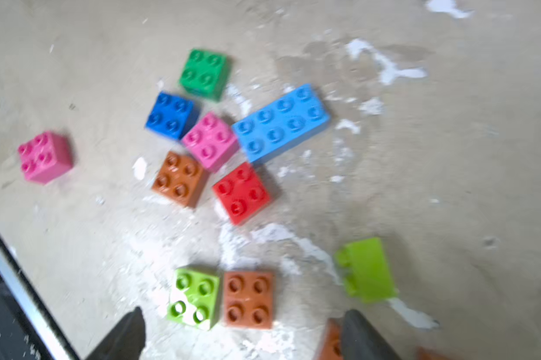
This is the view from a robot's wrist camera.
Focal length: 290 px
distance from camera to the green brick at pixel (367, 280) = 16.8 cm.
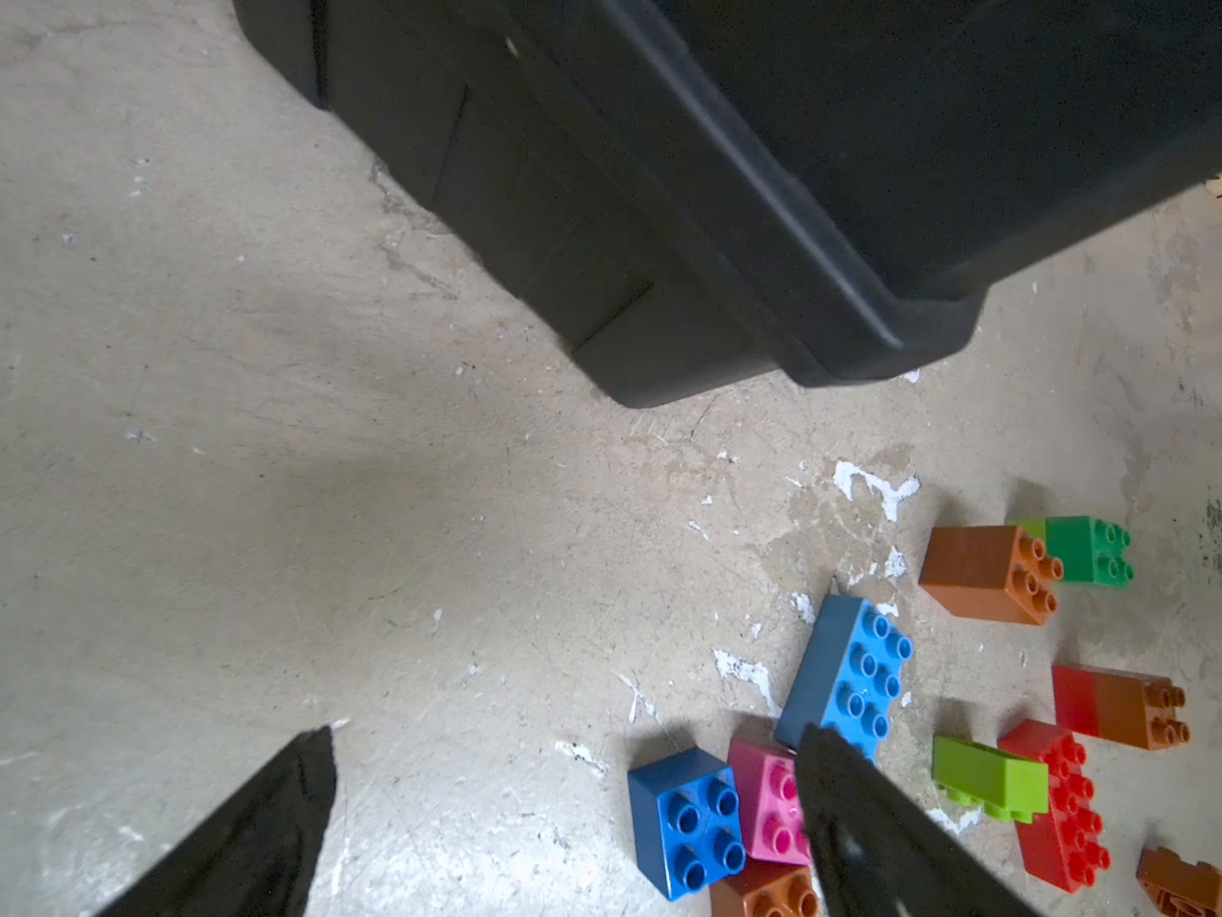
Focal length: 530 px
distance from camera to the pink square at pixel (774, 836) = 18.1 cm.
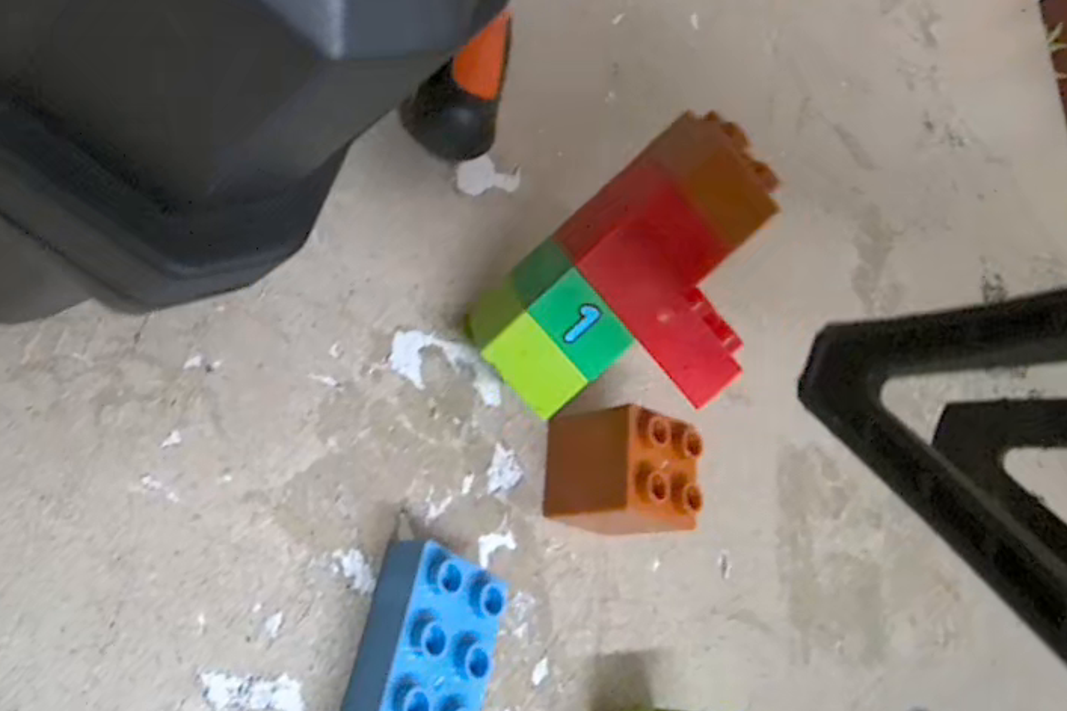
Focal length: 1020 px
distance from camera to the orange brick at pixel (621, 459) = 31.8 cm.
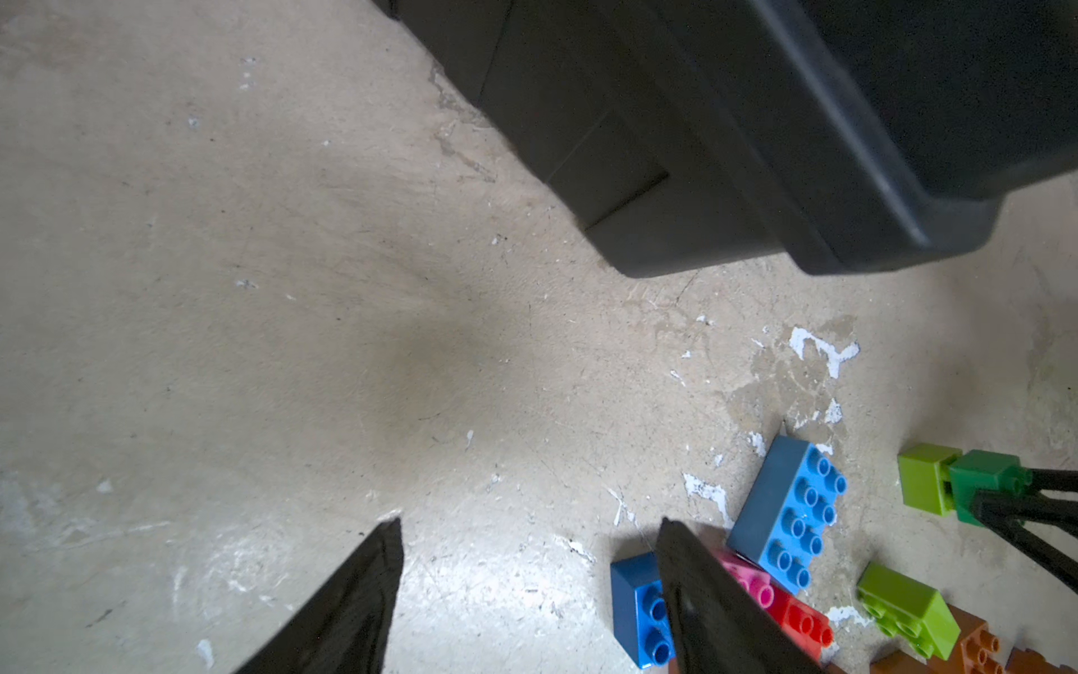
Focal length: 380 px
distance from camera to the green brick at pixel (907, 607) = 20.5 cm.
